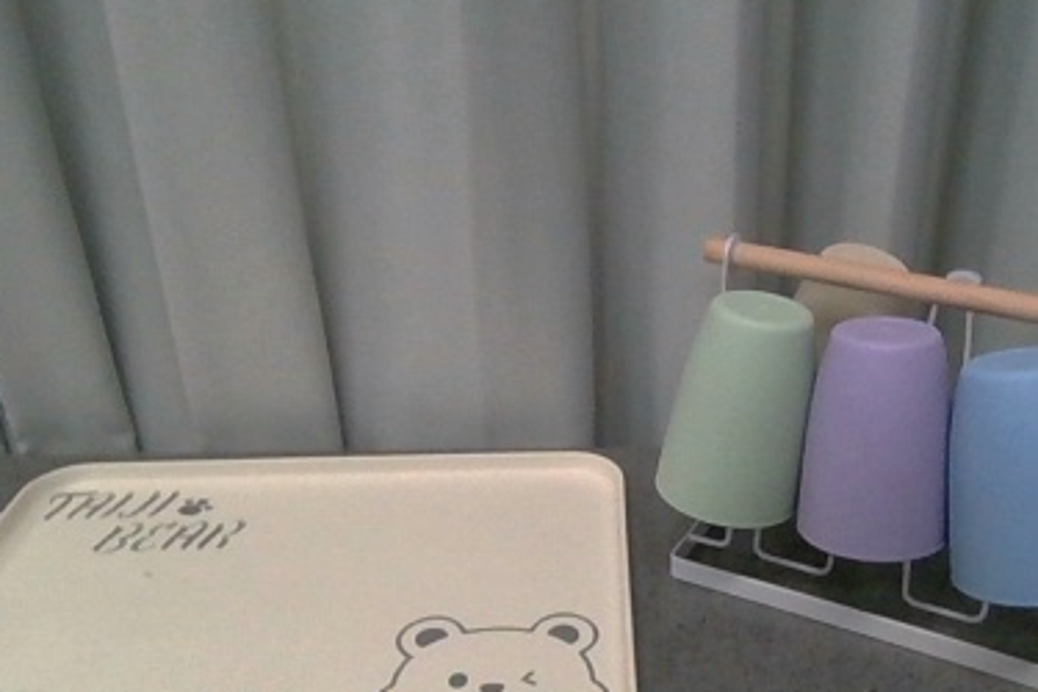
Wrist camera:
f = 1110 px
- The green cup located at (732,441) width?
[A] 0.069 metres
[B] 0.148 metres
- A
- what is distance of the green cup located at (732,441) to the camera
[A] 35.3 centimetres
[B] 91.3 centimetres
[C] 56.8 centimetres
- C
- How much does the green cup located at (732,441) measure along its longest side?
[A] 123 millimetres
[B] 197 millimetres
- A
